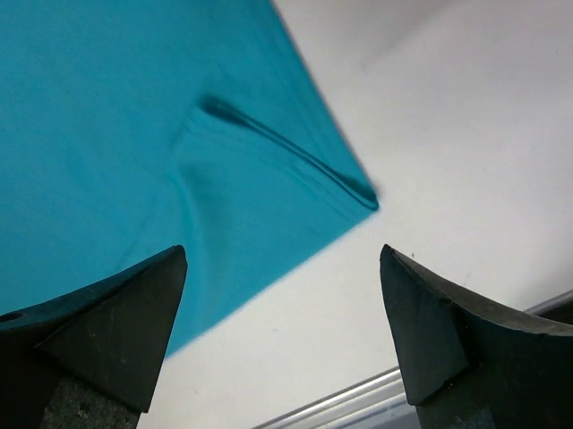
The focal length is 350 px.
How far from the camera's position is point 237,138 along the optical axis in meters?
0.240

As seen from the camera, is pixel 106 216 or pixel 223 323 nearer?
pixel 106 216

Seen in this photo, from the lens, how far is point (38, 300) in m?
0.318

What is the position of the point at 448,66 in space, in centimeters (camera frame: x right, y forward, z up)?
(9.7, 21.9, 9.2)

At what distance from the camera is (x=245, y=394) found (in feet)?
1.363

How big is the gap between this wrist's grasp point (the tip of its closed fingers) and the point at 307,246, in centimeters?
14.5

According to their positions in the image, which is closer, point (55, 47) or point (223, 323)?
point (55, 47)

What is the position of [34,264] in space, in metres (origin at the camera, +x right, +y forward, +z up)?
(-0.220, 0.295, -0.044)

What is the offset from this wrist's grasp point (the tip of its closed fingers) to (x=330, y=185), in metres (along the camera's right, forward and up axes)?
(0.033, 0.113, 0.039)

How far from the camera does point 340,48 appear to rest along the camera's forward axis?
21.2 cm

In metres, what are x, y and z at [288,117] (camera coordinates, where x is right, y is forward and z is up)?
(-0.003, 0.234, 0.063)

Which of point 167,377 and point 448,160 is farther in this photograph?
point 167,377

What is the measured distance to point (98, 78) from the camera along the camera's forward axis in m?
0.216

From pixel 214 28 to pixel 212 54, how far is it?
0.014m

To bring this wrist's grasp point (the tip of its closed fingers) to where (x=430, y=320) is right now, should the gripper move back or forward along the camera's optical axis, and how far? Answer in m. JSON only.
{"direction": "back", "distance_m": 0.056}

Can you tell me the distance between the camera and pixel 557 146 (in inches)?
9.88

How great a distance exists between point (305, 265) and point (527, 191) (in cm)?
18.6

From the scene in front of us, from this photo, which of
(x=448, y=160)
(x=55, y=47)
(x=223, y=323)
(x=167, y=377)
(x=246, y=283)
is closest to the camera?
(x=55, y=47)

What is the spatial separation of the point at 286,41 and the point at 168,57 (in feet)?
0.234

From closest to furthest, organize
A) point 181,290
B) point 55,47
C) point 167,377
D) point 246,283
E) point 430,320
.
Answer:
point 430,320 → point 181,290 → point 55,47 → point 246,283 → point 167,377

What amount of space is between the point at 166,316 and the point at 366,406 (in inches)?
15.58

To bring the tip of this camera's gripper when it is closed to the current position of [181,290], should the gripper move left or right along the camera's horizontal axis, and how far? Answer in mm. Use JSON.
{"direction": "left", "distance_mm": 41}

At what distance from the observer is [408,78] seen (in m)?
0.222

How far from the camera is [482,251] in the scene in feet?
0.993

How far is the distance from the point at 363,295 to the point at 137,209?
21.0 centimetres

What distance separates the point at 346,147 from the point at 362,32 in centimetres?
7.3

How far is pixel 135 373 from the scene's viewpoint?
103 millimetres
